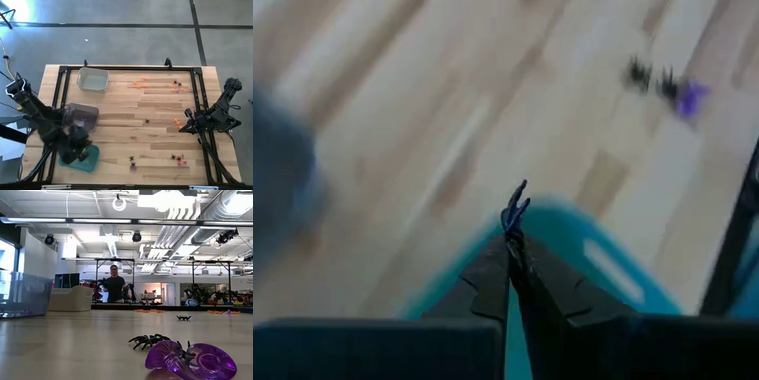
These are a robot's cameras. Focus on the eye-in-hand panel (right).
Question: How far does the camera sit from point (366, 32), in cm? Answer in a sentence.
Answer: The camera sees point (366, 32) at a depth of 24.6 centimetres.

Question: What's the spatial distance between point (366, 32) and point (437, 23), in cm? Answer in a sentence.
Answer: The vector from point (366, 32) to point (437, 23) has a length of 5.5 centimetres.

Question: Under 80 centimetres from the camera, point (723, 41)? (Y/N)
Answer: Y

